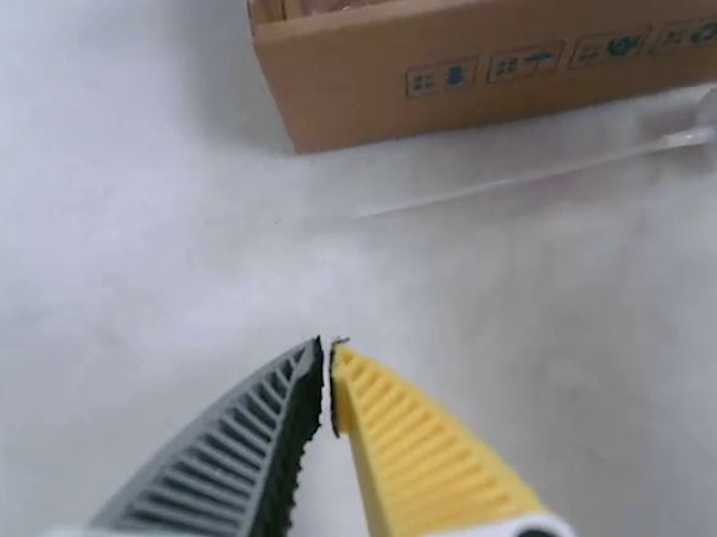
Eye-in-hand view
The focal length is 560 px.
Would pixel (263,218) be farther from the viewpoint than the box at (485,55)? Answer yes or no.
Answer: Yes
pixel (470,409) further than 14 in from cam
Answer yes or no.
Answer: No
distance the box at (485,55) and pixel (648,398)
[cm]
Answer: 13.5 cm
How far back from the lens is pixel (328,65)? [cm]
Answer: 18.4 cm
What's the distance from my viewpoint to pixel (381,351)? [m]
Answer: 0.215 m
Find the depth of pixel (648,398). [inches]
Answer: 7.9 in
